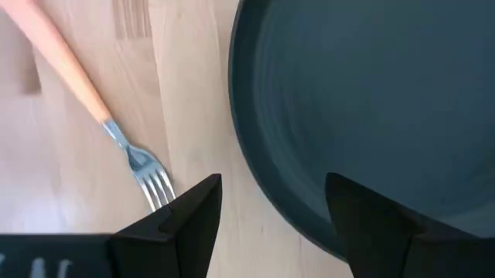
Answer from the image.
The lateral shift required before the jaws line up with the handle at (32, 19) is 6.3 in left.
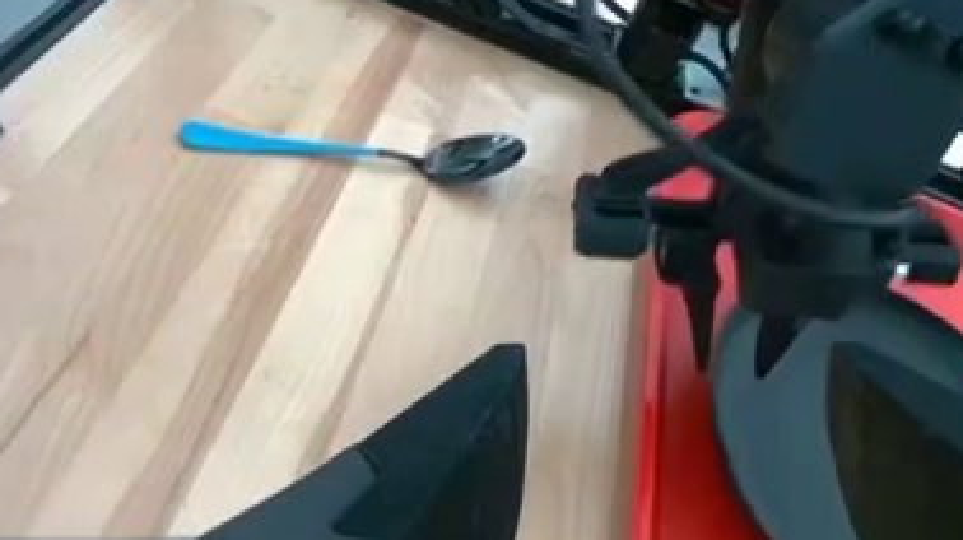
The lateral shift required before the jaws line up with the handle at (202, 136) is 8.9 in left.
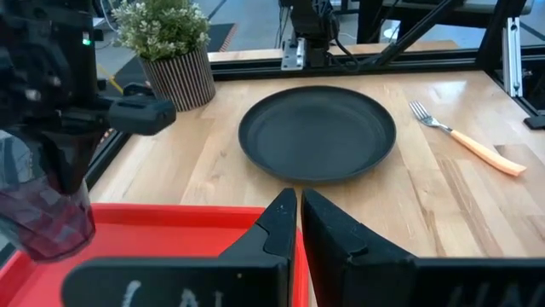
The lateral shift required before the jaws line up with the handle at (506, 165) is 12.1 in right.
